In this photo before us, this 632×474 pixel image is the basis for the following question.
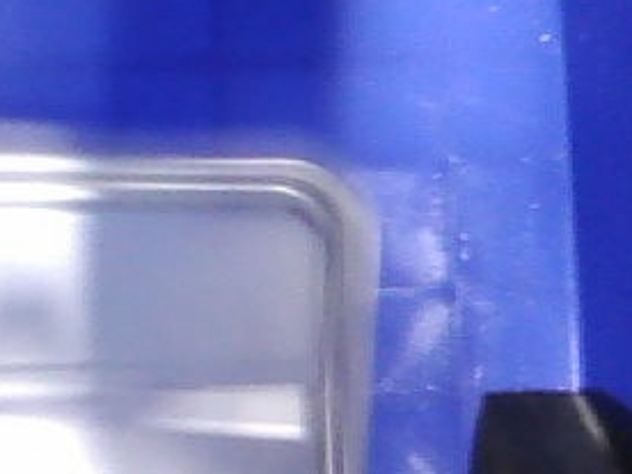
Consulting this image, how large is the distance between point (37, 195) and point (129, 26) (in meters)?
0.055

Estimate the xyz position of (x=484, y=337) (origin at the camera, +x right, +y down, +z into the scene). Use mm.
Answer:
(38, 23, 268)

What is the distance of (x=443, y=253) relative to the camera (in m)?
0.269

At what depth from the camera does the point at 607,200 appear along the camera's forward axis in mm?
272

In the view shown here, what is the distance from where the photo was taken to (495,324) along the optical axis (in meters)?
0.269

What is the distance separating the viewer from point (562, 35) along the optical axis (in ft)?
0.936

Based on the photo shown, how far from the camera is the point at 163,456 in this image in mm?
253

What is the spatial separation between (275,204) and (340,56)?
0.042m

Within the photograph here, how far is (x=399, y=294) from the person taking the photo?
26.6cm

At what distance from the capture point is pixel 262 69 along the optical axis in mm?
282

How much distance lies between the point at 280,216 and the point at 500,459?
169mm

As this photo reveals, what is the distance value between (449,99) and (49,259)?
104 millimetres

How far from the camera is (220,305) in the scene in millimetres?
264

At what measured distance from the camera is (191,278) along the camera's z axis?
260mm

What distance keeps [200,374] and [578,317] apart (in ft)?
0.289

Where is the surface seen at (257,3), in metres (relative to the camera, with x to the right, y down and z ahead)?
(-0.015, -0.060, 0.287)

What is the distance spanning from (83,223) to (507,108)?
0.105m

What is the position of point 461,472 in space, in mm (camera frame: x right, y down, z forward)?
(32, 52, 262)
